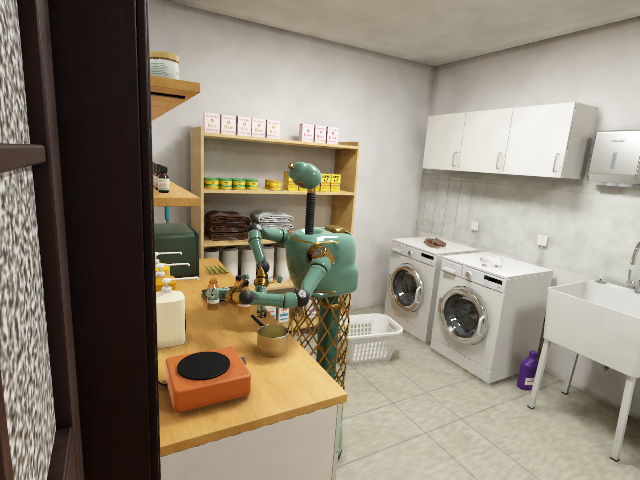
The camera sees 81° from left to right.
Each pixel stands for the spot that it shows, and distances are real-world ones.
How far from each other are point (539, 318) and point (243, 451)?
8.923 ft

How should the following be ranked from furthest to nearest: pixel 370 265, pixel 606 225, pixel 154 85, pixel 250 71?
pixel 370 265 → pixel 250 71 → pixel 606 225 → pixel 154 85

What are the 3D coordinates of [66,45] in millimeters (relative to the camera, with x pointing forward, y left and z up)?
(546, 368, 282)

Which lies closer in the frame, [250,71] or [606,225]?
[606,225]

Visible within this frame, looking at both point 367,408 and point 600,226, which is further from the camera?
point 600,226

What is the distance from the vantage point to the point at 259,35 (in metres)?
3.03

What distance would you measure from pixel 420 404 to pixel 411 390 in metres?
0.16

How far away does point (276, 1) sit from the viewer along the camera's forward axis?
101.17 inches

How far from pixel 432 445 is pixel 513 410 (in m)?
0.75

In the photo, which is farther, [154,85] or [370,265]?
[370,265]

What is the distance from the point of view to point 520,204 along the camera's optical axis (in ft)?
10.42

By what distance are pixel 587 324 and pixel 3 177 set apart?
2.69m

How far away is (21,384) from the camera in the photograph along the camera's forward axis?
36.8 cm

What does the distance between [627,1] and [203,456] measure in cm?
316.8

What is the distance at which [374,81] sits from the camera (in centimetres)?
362.9

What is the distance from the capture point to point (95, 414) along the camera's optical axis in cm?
67.4

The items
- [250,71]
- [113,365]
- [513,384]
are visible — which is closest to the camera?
[113,365]

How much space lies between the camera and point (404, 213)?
4164mm

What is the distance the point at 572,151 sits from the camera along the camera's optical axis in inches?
102.56

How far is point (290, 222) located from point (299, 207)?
0.539ft

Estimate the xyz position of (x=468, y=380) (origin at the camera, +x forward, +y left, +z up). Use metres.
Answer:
(2.864, -1.129, -1.068)

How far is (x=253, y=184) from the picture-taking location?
115.37 inches

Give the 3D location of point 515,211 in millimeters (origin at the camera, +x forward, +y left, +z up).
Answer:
(3218, -1670, 243)
